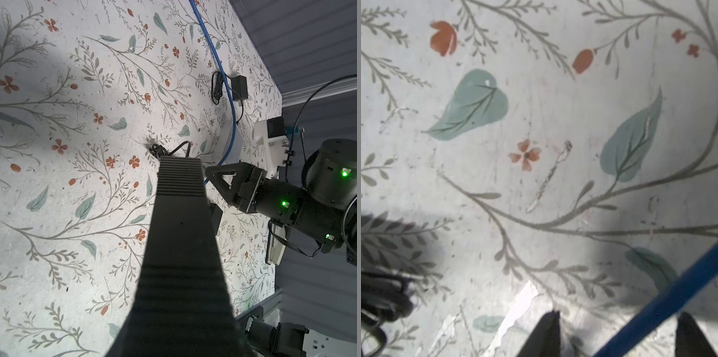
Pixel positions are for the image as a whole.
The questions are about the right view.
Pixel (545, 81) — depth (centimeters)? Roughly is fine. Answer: about 11 cm
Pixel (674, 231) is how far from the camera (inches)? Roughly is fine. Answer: about 4 in
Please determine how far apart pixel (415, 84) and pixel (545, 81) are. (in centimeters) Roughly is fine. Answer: about 5 cm
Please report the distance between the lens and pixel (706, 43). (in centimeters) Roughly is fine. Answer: about 9 cm
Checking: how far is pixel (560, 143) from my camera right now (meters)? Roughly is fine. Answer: about 0.11 m
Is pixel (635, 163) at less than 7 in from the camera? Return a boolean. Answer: true
